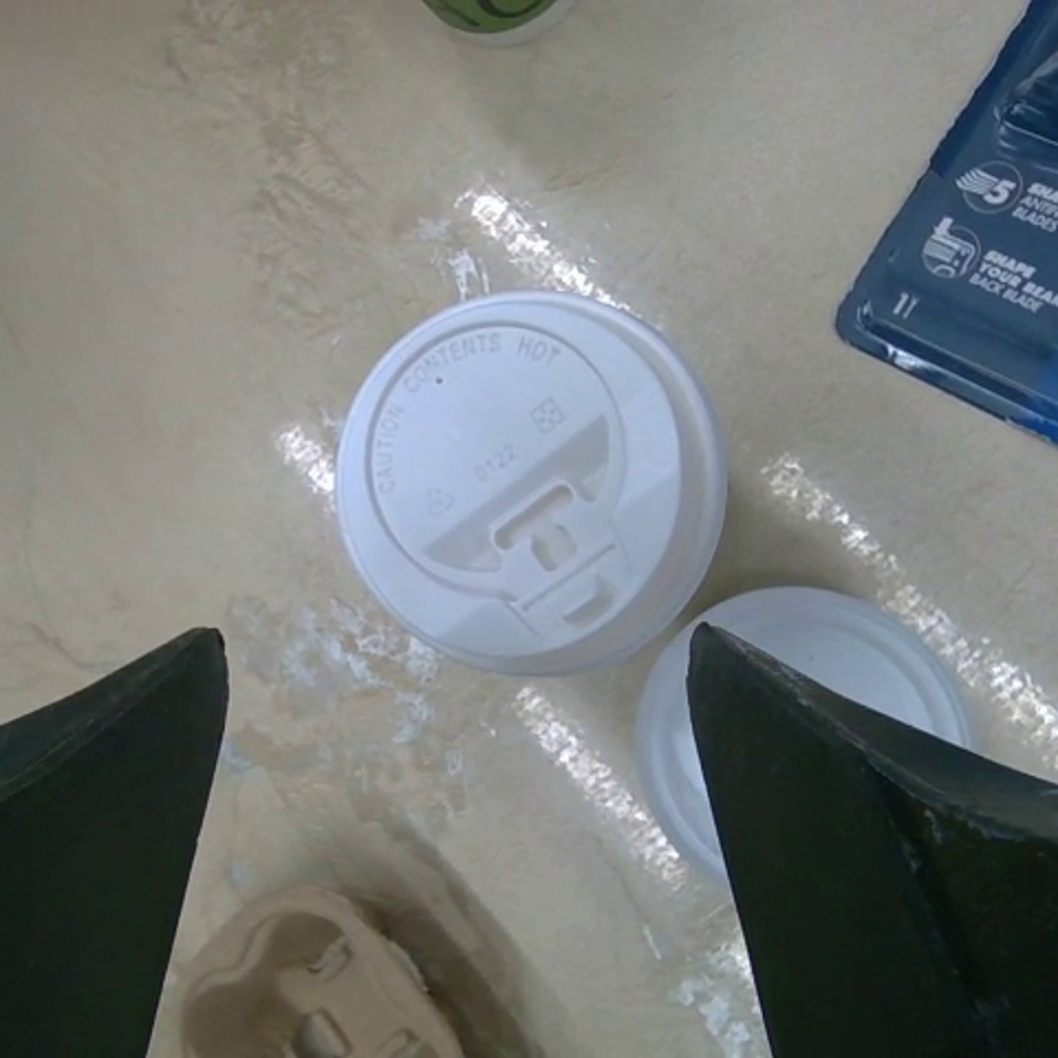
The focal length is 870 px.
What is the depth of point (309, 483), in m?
0.34
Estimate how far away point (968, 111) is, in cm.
26.2
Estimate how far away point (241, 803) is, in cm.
35.3
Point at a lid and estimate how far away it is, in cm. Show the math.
Location: (530, 461)
Edges: (338, 484), (724, 484)
Span in the image = 724 - 338 = 386 px
Real span ≈ 8.7 cm
Distance from the camera = focal length × real span / span in the image = 870 × 8.7 / 386 = 19.6 cm
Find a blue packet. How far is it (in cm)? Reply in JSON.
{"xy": [1001, 292], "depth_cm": 25.8}
